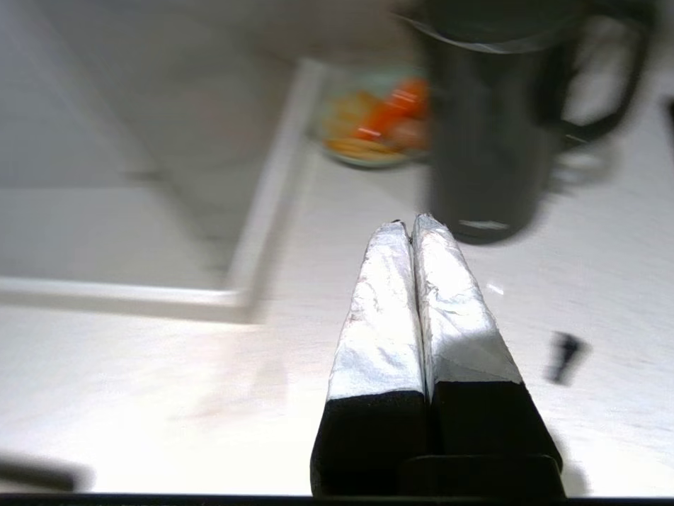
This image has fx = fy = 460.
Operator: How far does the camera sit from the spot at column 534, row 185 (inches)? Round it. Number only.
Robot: 18
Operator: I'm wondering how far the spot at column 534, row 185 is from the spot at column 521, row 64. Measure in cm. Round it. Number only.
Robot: 15
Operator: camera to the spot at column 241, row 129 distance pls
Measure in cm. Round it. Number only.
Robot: 50
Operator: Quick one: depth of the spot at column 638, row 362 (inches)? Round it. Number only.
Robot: 16
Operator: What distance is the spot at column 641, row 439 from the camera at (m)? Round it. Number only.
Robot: 0.37
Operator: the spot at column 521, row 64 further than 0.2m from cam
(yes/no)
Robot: Yes.
